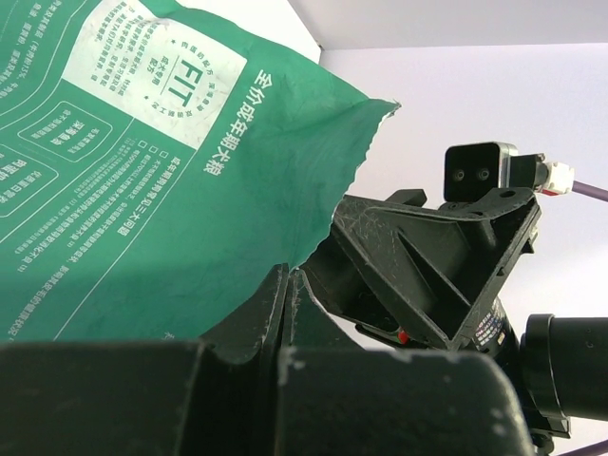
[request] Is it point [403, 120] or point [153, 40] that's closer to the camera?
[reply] point [153, 40]
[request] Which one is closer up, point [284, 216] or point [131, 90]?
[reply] point [284, 216]
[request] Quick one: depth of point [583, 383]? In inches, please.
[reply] 8 in
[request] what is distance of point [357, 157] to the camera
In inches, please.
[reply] 6 in
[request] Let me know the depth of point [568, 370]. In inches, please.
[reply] 8 in
